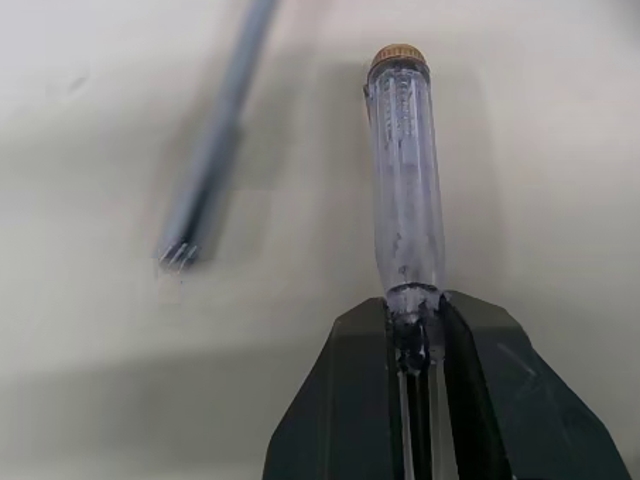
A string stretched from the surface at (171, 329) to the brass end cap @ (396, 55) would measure 7 centimeters.
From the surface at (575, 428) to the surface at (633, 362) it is 4 centimeters.
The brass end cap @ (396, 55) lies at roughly 11 centimeters from the camera.
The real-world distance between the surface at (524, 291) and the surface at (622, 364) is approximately 2 centimeters.
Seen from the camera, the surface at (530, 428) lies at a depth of 6 centimeters.
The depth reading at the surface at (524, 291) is 10 centimeters.
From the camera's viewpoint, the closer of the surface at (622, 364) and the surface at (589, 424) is the surface at (589, 424).
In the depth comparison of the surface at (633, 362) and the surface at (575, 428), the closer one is the surface at (575, 428).
